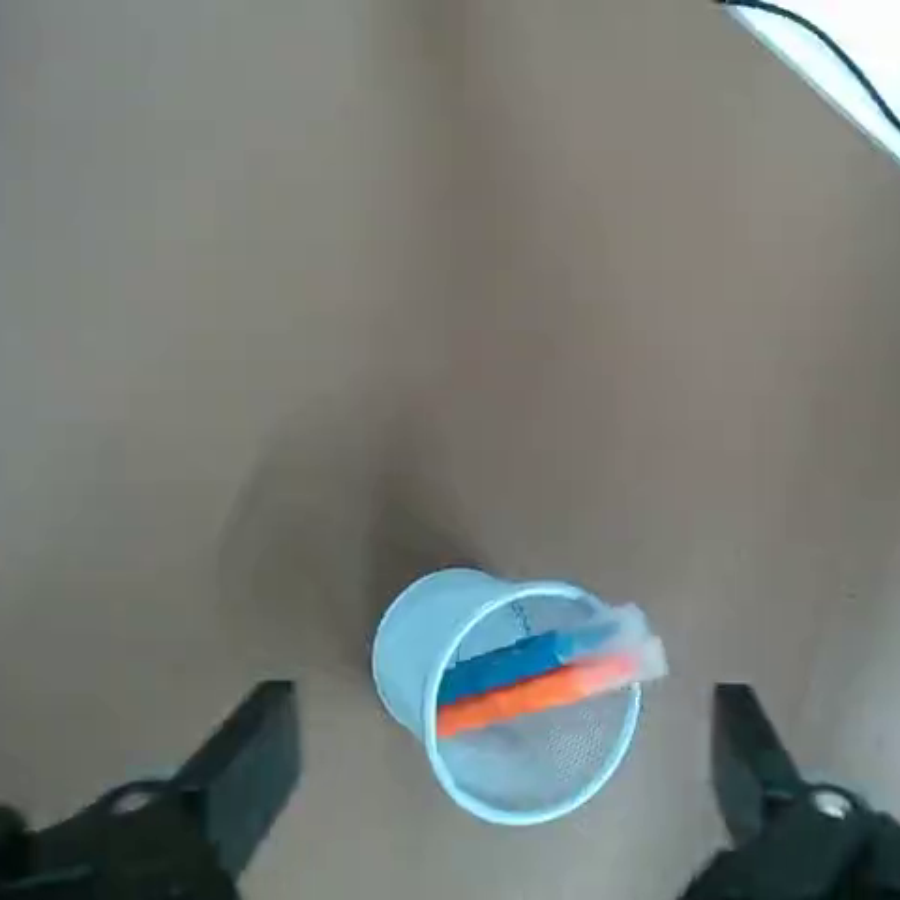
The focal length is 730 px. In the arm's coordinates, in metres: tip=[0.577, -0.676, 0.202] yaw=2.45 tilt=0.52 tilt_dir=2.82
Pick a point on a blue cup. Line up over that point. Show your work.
Blue cup: at (550, 765)
Spot straight below the gripper: (329, 591)
Offset right in the image ≈ 0.081 m
Offset up in the image ≈ -0.072 m
Image right, in the arm's axes = (cos(yaw), sin(yaw)) = (cos(2.45), sin(2.45)) = (-0.770, 0.638)
Image up, in the arm's axes = (-sin(yaw), cos(yaw)) = (-0.638, -0.770)
Move = offset right × image right + offset up × image up = 0.081 × (-0.770, 0.638) + (-0.072) × (-0.638, -0.770) = (-0.016, 0.107) m
New position = tip + move = (0.577, -0.676) + (-0.016, 0.107) = (0.561, -0.569) m
Length of the move = √((-0.016)² + 0.107²) = 0.108 m
Already lined up (within 0.02 m)? 0.108 ≥ 0.02, so no
